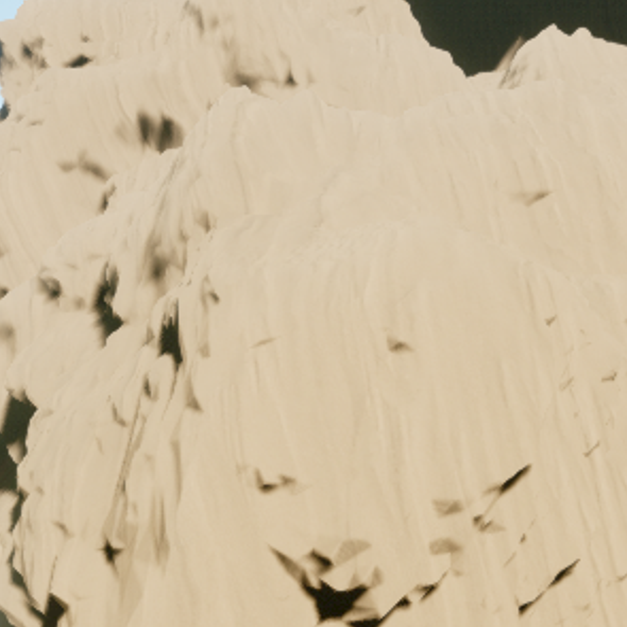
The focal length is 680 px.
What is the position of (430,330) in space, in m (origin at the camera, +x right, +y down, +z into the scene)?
(2.54, 0.45, 14.66)

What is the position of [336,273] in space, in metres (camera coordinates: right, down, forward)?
(0.57, -0.82, 16.00)

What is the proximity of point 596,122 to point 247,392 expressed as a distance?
24.1 metres

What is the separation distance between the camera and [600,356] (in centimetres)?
1840

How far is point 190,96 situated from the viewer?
42.1 meters

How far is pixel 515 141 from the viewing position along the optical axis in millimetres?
29939

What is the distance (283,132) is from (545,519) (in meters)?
17.6

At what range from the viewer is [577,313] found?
1821 centimetres

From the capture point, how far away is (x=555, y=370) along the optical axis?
52.9 ft

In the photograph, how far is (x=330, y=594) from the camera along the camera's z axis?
519 inches

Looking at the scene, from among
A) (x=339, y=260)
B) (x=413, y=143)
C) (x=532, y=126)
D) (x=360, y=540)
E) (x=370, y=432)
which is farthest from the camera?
(x=532, y=126)

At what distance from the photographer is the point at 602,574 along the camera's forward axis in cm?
1463

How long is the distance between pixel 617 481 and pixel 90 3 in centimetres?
4807

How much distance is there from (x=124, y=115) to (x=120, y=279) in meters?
18.4

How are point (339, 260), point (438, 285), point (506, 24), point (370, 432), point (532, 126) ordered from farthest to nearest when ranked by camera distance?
point (506, 24) > point (532, 126) > point (339, 260) > point (438, 285) > point (370, 432)

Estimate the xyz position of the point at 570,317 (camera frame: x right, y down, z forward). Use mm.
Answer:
(6591, 206, 17325)

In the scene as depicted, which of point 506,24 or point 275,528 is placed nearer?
point 275,528

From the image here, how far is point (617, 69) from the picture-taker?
46.0 m

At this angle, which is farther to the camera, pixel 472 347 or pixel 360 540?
pixel 472 347

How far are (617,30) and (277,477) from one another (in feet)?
165

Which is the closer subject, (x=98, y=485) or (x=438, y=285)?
(x=438, y=285)

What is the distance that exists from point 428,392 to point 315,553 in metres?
4.04

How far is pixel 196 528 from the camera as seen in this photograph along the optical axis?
13.1 meters
